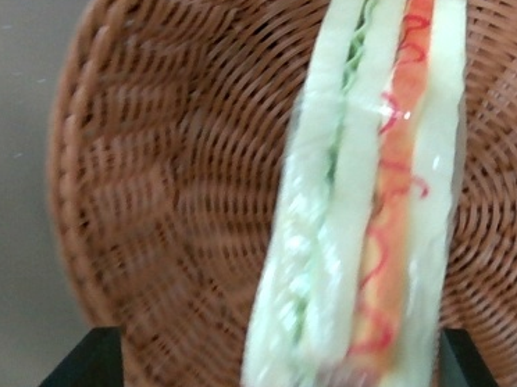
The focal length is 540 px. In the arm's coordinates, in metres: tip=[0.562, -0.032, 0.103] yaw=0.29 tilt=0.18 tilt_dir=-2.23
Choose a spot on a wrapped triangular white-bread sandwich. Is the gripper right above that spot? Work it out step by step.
Wrapped triangular white-bread sandwich: at (362, 211)
Going straight down, the gripper lands at: (284, 336)
Offset right in the picture ≈ 0.023 m
Offset up in the picture ≈ 0.041 m
Picture right, in the arm's axes = (cos(yaw), sin(yaw)) = (cos(0.29), sin(0.29)) = (0.958, 0.286)
Picture up, in the arm's axes = (-sin(yaw), cos(yaw)) = (-0.286, 0.958)
Move = offset right × picture right + offset up × picture up = 0.023 × (0.958, 0.286) + 0.041 × (-0.286, 0.958) = (0.010, 0.046) m
Target = tip + move = (0.562, -0.032) + (0.010, 0.046) = (0.572, 0.014) m
Distance to move = √(0.010² + 0.046²) = 0.047 m
Lined up (within 0.02 m)? 0.047 ≥ 0.02, so no
